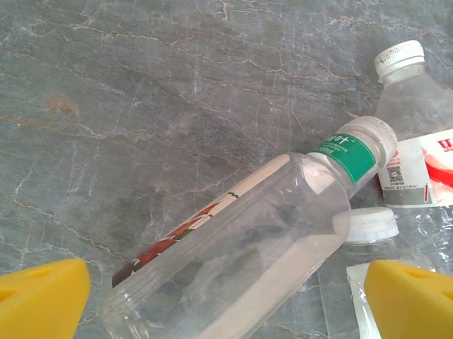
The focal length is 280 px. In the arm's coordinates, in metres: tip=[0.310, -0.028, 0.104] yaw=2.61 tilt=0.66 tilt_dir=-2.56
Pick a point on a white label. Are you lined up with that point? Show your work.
White label: at (415, 179)
Spot straight below the gripper: (200, 254)
Offset right in the picture ≈ 0.156 m
Offset up in the picture ≈ 0.038 m
Picture right, in the arm's axes = (cos(yaw), sin(yaw)) = (cos(2.61), sin(2.61)) = (-0.862, 0.507)
Picture up, in the arm's axes = (-sin(yaw), cos(yaw)) = (-0.507, -0.862)
Move = offset right * picture right + offset up * picture up = 0.156 * (-0.862, 0.507) + 0.038 * (-0.507, -0.862) = (-0.154, 0.046) m
Goal = tip + move = (0.310, -0.028) + (-0.154, 0.046) = (0.156, 0.018) m
Distance to move = sqrt((-0.154)^2 + 0.046^2) = 0.161 m
Lined up (within 0.02 m)? 0.161 >= 0.02, so no
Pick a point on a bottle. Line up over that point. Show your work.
Bottle: at (415, 106)
Spot straight below the gripper: (200, 254)
Offset right in the picture ≈ 0.157 m
Offset up in the picture ≈ 0.091 m
Picture right, in the arm's axes = (cos(yaw), sin(yaw)) = (cos(2.61), sin(2.61)) = (-0.862, 0.507)
Picture up, in the arm's axes = (-sin(yaw), cos(yaw)) = (-0.507, -0.862)
Move = offset right * picture right + offset up * picture up = 0.157 * (-0.862, 0.507) + 0.091 * (-0.507, -0.862) = (-0.181, 0.001) m
Goal = tip + move = (0.310, -0.028) + (-0.181, 0.001) = (0.129, -0.027) m
Distance to move = sqrt((-0.181)^2 + 0.001^2) = 0.181 m
Lined up before moving (within 0.02 m)? 0.181 >= 0.02, so no
